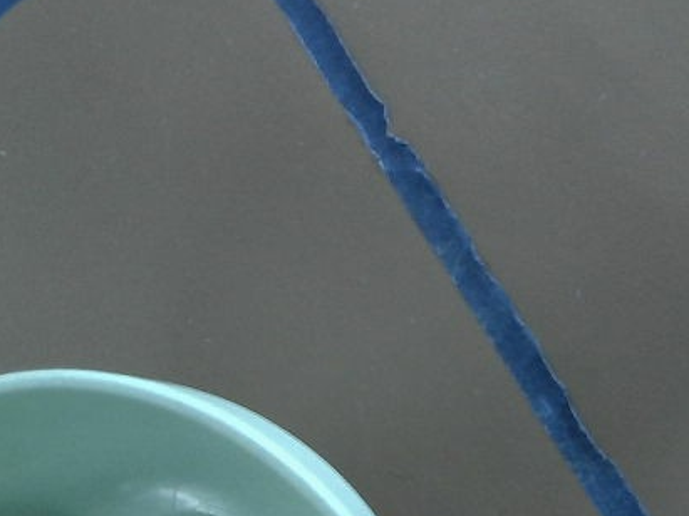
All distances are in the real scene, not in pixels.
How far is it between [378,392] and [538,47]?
99mm

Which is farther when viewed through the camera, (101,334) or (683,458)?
(101,334)

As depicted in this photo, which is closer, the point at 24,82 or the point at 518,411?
the point at 518,411

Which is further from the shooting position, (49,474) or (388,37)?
(388,37)

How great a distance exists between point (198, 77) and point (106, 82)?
0.029 m

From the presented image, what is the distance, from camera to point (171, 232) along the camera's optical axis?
0.223m

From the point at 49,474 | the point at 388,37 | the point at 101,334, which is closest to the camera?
the point at 49,474

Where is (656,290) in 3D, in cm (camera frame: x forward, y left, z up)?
(18.8, -7.7, -0.8)

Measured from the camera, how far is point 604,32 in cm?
19.3

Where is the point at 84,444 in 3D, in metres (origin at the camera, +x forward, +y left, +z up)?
(0.183, 0.061, -0.044)

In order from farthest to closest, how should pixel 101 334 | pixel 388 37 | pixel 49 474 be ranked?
pixel 101 334
pixel 388 37
pixel 49 474

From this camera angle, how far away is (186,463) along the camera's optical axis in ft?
0.614

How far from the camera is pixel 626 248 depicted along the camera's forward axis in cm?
19.0

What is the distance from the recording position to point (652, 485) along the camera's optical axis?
18.7 centimetres

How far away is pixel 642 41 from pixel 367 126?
0.072 metres

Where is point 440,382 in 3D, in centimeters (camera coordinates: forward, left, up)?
(20.2, -2.5, -3.3)

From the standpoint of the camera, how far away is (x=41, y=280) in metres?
0.234

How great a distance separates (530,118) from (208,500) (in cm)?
12.5

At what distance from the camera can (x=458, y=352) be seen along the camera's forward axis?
20.0 cm

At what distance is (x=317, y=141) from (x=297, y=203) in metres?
0.018

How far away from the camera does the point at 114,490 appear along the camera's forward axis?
188mm

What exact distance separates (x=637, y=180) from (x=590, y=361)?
4.6 centimetres

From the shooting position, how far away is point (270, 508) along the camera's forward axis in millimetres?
186
